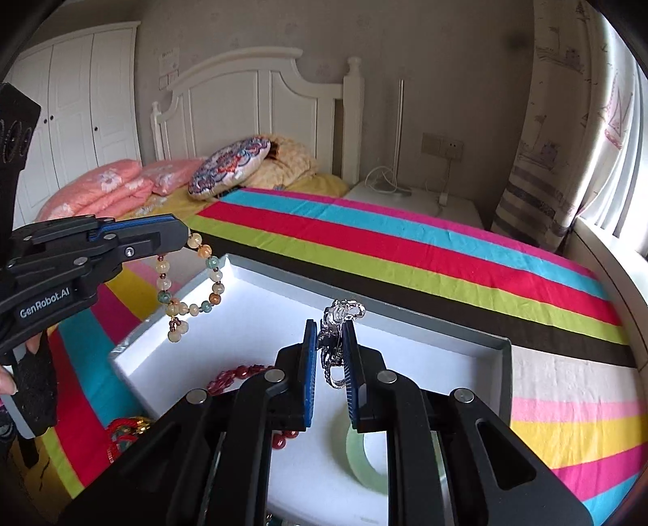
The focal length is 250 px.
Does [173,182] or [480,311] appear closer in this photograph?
[480,311]

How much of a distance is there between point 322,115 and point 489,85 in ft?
2.40

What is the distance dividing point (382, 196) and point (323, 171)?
359mm

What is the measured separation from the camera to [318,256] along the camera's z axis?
0.32 metres

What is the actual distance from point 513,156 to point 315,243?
97.0 cm

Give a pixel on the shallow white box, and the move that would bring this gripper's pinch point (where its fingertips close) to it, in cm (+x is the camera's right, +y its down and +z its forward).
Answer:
(500, 344), offset (14.5, 2.8, 3.6)

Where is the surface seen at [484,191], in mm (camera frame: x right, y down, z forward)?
(675, -327, 872)

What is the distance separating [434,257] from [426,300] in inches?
3.49

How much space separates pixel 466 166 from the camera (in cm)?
85.8

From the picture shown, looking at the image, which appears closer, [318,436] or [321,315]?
[318,436]

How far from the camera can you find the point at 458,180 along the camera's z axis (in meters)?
0.90

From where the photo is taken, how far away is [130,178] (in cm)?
89.2

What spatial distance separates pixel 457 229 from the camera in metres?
0.38

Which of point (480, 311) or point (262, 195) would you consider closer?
point (480, 311)

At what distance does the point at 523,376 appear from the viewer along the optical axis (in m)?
0.16

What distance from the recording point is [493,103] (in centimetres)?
65.3

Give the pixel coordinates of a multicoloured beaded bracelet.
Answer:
(190, 279)

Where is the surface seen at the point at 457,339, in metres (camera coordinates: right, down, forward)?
(0.110, 0.060, 0.184)

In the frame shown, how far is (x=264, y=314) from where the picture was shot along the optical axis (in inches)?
9.01
